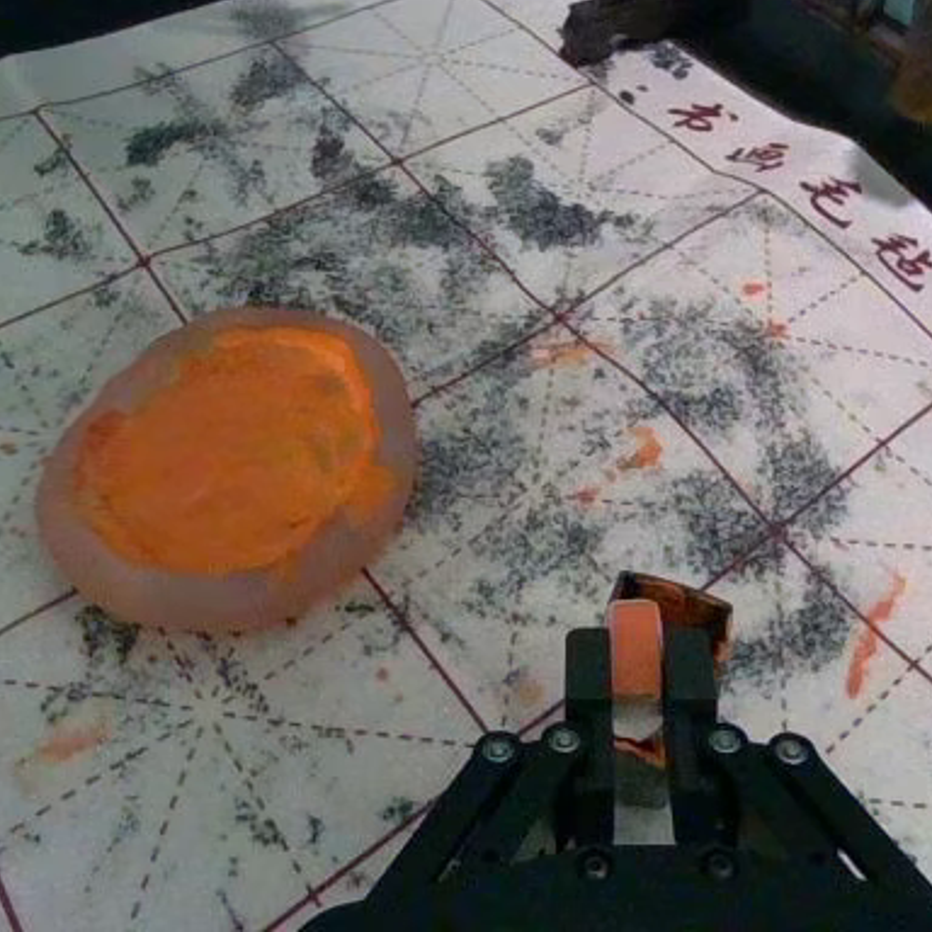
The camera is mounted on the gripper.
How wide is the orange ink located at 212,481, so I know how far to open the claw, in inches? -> About 3.1 in across.
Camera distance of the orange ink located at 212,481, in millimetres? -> The camera is 252 mm from the orange ink located at 212,481.
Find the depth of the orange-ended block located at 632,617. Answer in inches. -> Looks like 6.2 in.
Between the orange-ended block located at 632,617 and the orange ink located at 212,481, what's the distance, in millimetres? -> Close to 143 mm.
